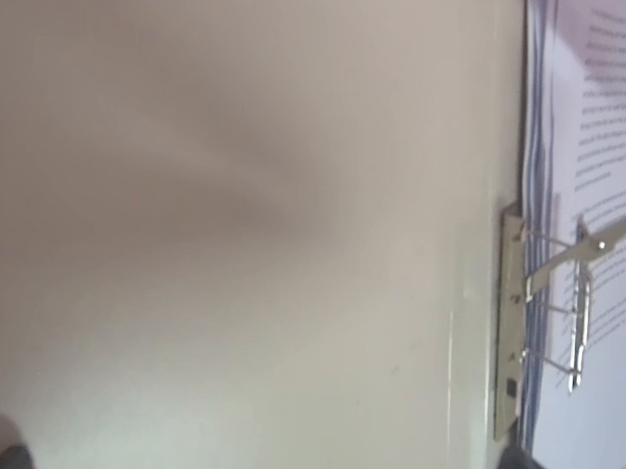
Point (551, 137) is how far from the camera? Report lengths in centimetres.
About 21.1 cm.
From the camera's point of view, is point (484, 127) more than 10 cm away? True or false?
True.
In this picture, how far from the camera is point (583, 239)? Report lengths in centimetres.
About 25.0 cm.
